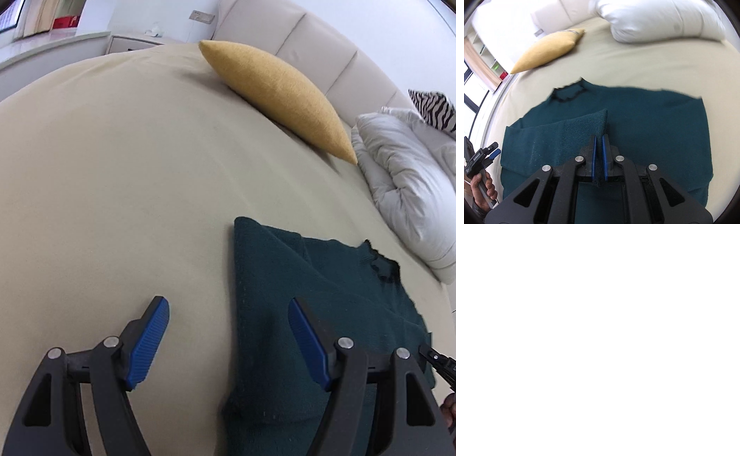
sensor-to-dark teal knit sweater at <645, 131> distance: 15.0 cm.
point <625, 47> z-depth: 31.5 cm.
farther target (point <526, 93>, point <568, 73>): Point <526, 93>.
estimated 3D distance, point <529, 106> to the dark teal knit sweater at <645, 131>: 36.4 cm.
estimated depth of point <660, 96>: 17.1 cm.
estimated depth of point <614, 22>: 24.3 cm.
